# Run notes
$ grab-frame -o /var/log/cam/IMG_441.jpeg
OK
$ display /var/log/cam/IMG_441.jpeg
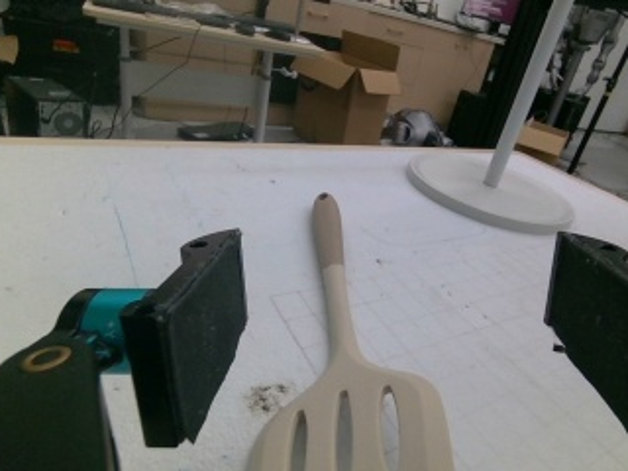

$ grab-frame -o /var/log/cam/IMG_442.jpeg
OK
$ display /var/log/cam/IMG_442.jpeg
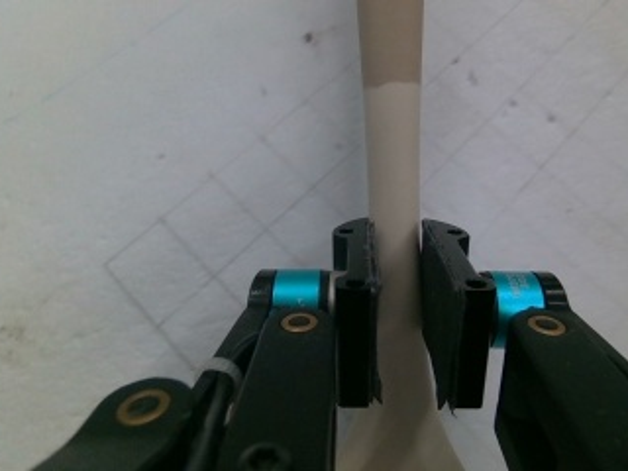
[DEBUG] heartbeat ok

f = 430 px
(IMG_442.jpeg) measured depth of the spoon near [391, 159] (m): 0.09
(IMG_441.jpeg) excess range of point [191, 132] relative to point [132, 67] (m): 0.49
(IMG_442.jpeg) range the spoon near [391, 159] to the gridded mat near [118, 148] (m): 0.09
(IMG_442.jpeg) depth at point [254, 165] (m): 0.14
